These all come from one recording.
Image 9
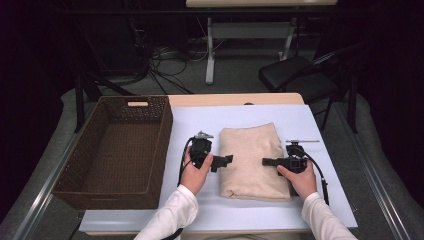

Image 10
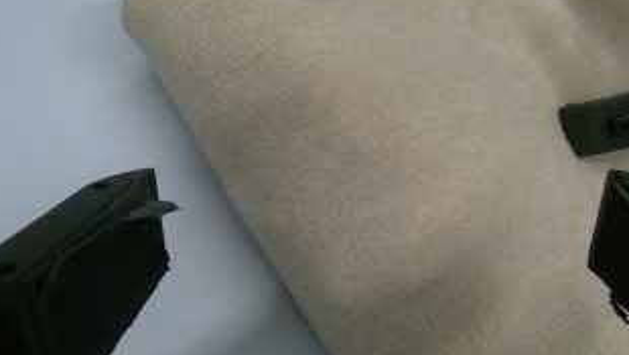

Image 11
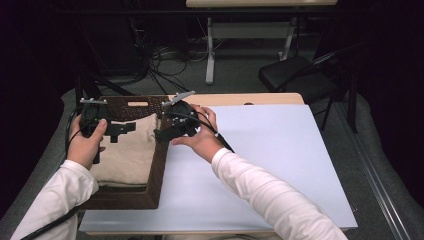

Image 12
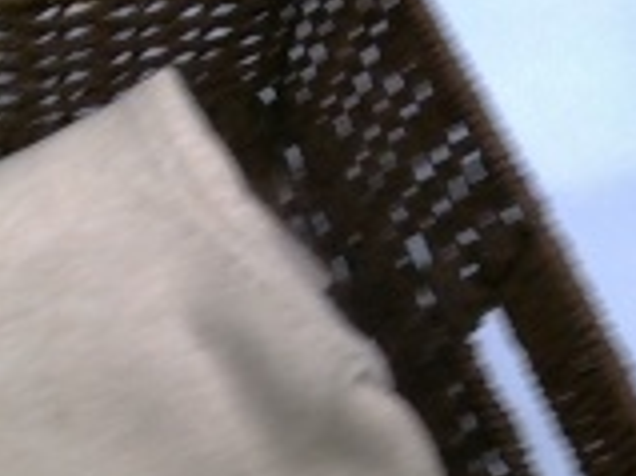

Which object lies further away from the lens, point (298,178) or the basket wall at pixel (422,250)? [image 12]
Point (298,178) is deeper.
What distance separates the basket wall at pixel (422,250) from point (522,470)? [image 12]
About 6.7 cm.
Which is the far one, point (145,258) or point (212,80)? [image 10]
That would be point (212,80).
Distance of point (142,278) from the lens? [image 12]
The depth is 23.8 cm.
